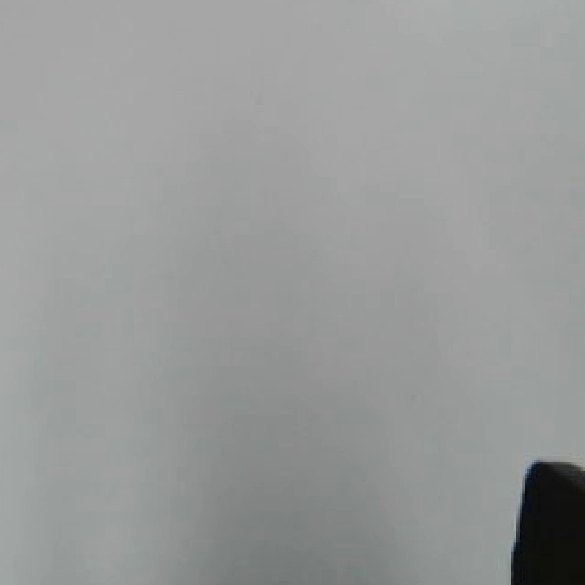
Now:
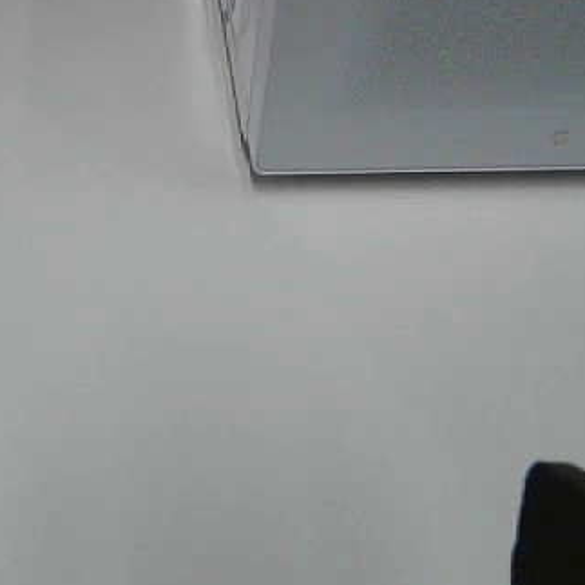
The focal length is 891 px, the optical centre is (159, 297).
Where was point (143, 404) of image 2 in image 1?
[192, 209]
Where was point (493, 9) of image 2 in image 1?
out of view
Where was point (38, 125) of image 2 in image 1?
out of view
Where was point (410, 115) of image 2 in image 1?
out of view
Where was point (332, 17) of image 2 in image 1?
out of view
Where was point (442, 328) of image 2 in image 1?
[549, 135]
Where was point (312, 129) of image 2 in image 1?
out of view
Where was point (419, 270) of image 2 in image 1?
[532, 57]
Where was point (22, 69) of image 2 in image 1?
out of view
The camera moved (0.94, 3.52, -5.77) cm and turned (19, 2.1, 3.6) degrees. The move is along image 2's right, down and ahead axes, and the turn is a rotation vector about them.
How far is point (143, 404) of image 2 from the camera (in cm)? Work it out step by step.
Same point in image 1: (192, 209)
Lens distortion: small
Without the rotation = (192, 209) rotated by (-19, -2.1, -3.6) degrees = (163, 507)
Disparity in y = 507 - 404 = 103 px
Pixels from centre = 507 - 297 = 210 px
Depth = (focal length * move down - pixels from centre * move ahead) / disparity = (891 * 3.52 - 210 * (-5.77)) / 103 = (3136.32 - (-1211.7)) / 103 = 4348.02 / 103 = 42.2 cm
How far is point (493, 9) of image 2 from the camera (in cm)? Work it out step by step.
Same point in image 1: out of view, so can't triangulate
Depth by eye ≈ 44.9 cm
